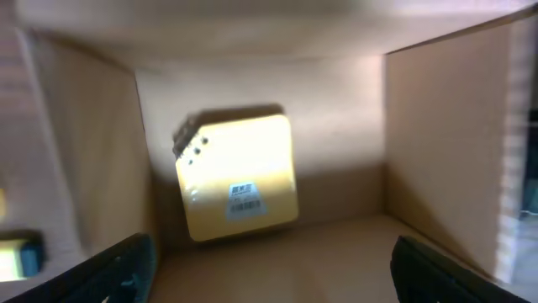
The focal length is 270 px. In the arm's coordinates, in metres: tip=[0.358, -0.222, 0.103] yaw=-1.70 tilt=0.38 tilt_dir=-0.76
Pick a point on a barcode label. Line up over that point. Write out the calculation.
Barcode label: pixel (245, 202)
Spot straight below the gripper: (236, 179)
Error right in the picture ≈ 0.006 m
Error up in the picture ≈ -0.017 m
Picture right, in the arm's axes = (cos(yaw), sin(yaw)) = (cos(-1.70), sin(-1.70)) = (-0.129, -0.992)
Picture up, in the arm's axes = (-sin(yaw), cos(yaw)) = (0.992, -0.129)
Move = error right × picture right + error up × picture up = 0.006 × (-0.129, -0.992) + (-0.017) × (0.992, -0.129) = (-0.018, -0.004) m
Goal = tip + move = (0.358, -0.222) + (-0.018, -0.004) = (0.340, -0.226) m
Distance to move = √((-0.018)² + (-0.004)²) = 0.018 m
Lined up before the move (within 0.02 m)? 0.018 < 0.02, so yes
